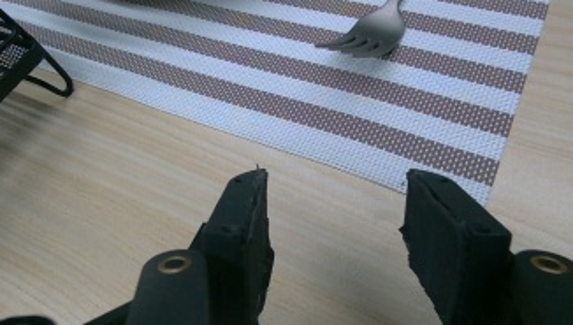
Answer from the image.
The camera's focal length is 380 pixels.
**Question:** Between the fork at [375, 23] and the bare desk at [64, 227], how far is it, in m? Round it. Reply in plain English.
**Answer:** From the bare desk at [64, 227] to the fork at [375, 23] it is 0.17 meters.

**Question:** I need the actual distance from pixel [55, 13] to pixel [384, 315], not the on-screen one. Report lengths in m. Round it. Reply in plain English.
**Answer:** The actual distance between pixel [55, 13] and pixel [384, 315] is close to 0.25 meters.

**Question:** I want to know how far the fork at [375, 23] is from the camera. Report lengths in m. Round it. Reply in plain English.
**Answer:** The fork at [375, 23] sits 0.18 meters from the camera.

**Question:** Which is farther from the spot the photo was taken from, pixel [384, 315] or pixel [203, 252]? Reply in plain English.
**Answer:** Of pixel [384, 315] and pixel [203, 252], the one with the larger depth is pixel [384, 315].

**Question:** How far back from the lens is the bare desk at [64, 227], in m? Round it. Reply in plain English.
**Answer:** From the viewpoint of this photo, the bare desk at [64, 227] is 0.16 meters away.

